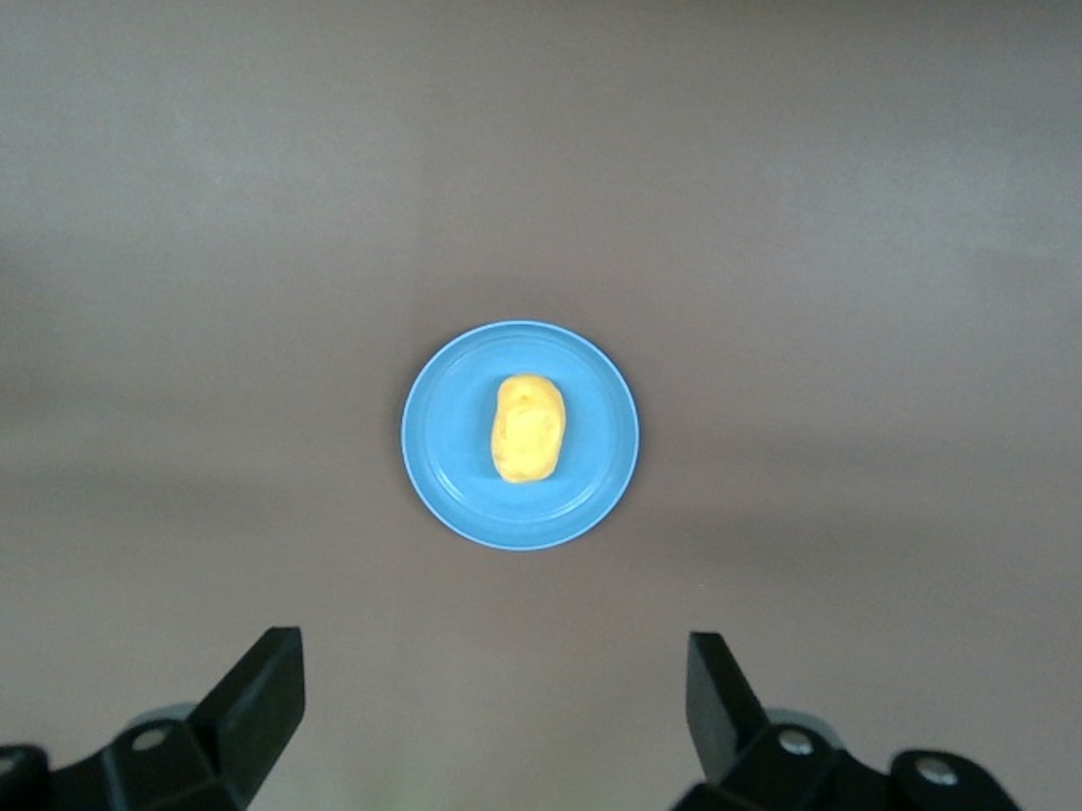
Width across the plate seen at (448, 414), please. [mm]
about 198 millimeters
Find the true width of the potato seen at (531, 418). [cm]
about 5.6 centimeters
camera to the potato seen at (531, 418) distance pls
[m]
about 0.518 meters
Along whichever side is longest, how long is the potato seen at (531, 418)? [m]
about 0.088 meters
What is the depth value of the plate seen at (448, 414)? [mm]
about 560 millimeters
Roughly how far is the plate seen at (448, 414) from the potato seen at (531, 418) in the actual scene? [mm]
about 83 millimeters
